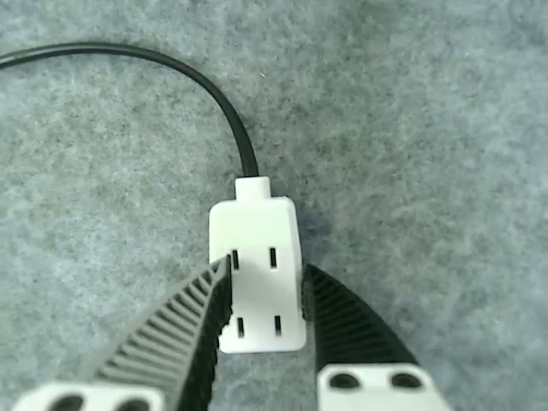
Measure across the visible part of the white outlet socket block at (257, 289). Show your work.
True span ~ 5.5 cm
Opposite edges: (250, 177), (261, 352)
Apparent span = sqrt((261 - 250)**2 + (352 - 177)**2) = 175 px
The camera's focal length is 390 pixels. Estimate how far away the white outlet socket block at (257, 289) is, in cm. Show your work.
Distance from the camera = focal length * true span / apparent span = 390 * 5.5 / 175 = 12.3 cm
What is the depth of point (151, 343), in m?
0.084
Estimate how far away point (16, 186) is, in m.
0.132
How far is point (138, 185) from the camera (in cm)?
13.5
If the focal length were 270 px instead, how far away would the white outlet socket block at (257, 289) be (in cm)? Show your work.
Distance from the camera = focal length * true span / apparent span = 270 * 5.5 / 175 = 8.5 cm
